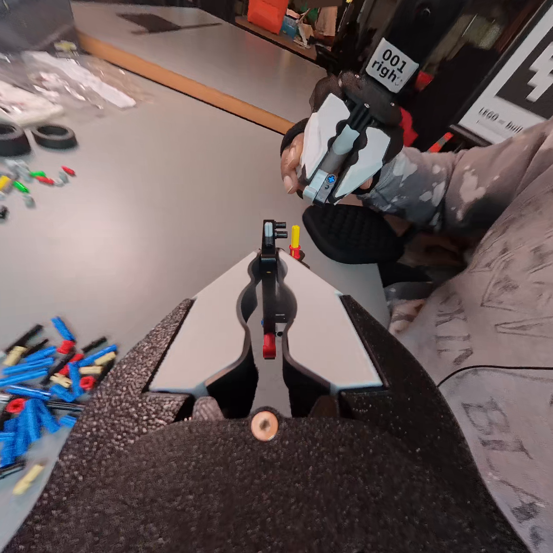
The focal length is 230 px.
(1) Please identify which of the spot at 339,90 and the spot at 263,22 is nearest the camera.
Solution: the spot at 339,90
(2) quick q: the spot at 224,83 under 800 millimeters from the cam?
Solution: yes
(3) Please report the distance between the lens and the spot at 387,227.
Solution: about 424 millimeters
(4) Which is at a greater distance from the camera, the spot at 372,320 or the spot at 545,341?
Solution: the spot at 545,341
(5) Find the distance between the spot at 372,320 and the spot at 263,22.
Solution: about 2933 millimeters
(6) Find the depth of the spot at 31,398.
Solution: about 148 millimeters
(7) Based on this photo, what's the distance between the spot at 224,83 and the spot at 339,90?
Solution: about 510 millimeters
